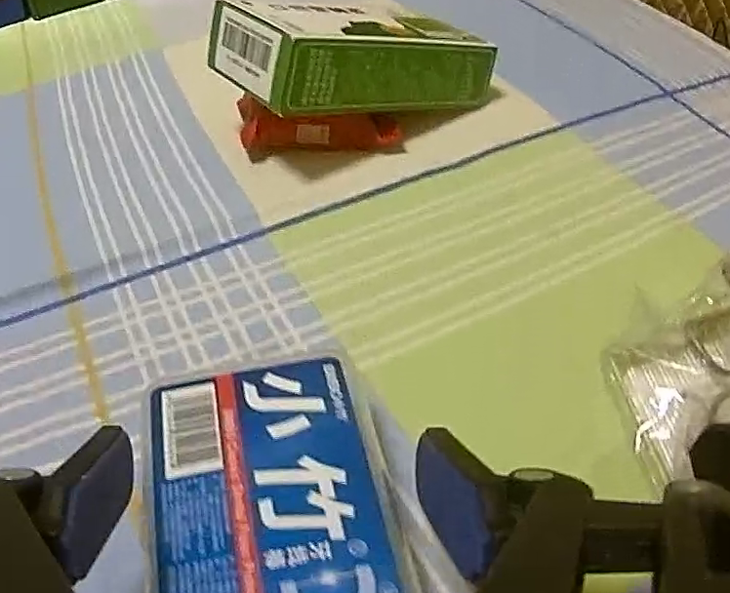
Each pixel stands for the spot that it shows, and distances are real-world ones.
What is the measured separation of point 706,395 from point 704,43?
0.278m

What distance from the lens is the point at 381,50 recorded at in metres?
0.263

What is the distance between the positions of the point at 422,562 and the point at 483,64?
0.714ft

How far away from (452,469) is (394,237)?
14.4 cm

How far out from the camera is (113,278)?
0.241 meters

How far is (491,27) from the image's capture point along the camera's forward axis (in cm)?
38.3

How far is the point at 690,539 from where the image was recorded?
8.0 centimetres

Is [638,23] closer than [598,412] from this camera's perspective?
No

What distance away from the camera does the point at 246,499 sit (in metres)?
0.145

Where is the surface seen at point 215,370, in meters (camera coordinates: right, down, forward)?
(-0.044, 0.022, 0.212)

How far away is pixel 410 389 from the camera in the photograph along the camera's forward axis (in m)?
0.207

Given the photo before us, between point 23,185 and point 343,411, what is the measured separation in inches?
7.67

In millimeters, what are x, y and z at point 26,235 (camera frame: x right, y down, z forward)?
(-129, -23, 256)

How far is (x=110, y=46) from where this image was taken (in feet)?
1.237

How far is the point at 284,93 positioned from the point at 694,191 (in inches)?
6.68

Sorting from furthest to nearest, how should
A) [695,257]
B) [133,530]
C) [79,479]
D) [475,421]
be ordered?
[695,257], [475,421], [133,530], [79,479]

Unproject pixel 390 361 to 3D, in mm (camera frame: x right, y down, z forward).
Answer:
(8, 19, 216)

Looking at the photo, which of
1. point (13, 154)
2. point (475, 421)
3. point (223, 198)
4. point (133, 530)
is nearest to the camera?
point (133, 530)

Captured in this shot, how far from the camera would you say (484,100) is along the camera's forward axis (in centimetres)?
32.4

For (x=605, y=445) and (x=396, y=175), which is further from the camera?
(x=396, y=175)

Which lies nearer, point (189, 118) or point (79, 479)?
point (79, 479)

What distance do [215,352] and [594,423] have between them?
0.375ft

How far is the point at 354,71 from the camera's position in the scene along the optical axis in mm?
258
